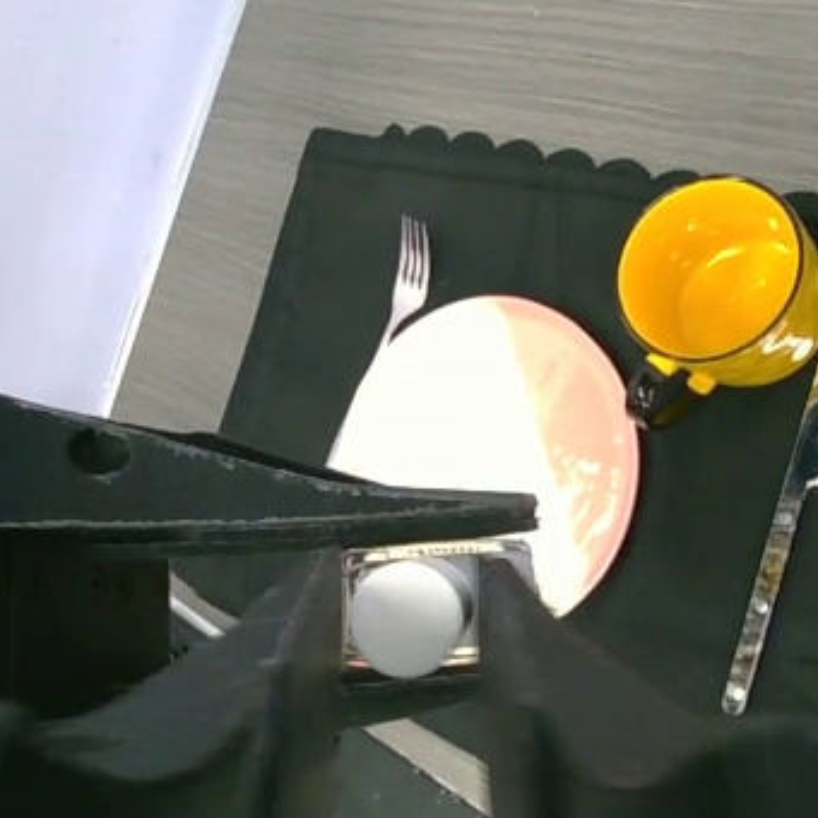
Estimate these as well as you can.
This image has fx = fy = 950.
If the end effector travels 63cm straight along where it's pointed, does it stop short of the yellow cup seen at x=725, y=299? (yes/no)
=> No
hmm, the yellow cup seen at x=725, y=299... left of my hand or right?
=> Right
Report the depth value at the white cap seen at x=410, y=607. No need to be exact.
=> 15cm
